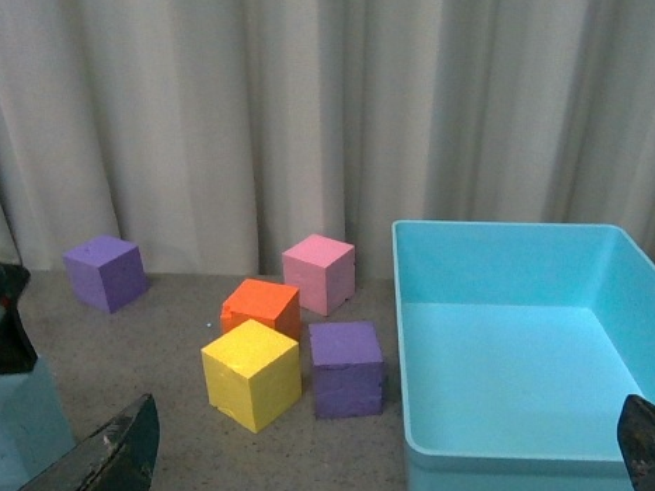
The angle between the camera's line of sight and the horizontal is 26 deg.
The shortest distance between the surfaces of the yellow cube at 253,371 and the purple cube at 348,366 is 1.0 cm.
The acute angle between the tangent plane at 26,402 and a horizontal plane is 89 deg.
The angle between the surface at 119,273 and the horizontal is 89 deg.
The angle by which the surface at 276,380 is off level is 90 deg.
